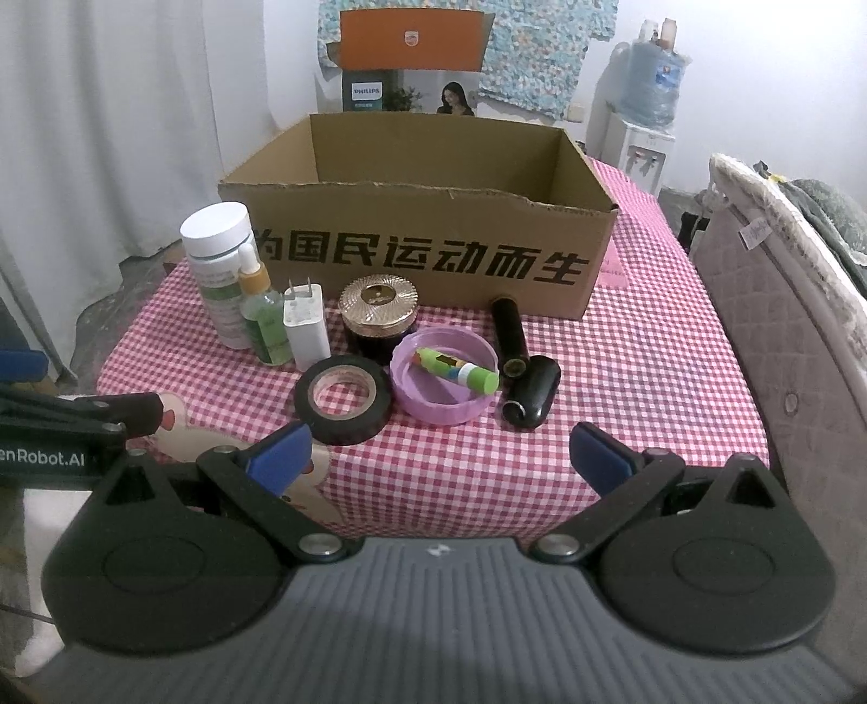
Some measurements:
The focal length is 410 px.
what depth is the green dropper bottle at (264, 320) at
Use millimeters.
It's roughly 266 millimeters from the lens.

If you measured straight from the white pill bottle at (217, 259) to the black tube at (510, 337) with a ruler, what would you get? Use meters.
Close to 0.218 meters.

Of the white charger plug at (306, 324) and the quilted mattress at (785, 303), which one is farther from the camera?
The quilted mattress, I'd say.

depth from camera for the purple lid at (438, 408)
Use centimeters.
The purple lid at (438, 408) sits about 25.3 centimeters away.

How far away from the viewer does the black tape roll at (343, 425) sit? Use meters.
The depth is 0.249 meters.

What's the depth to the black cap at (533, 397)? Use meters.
0.268 meters or so.

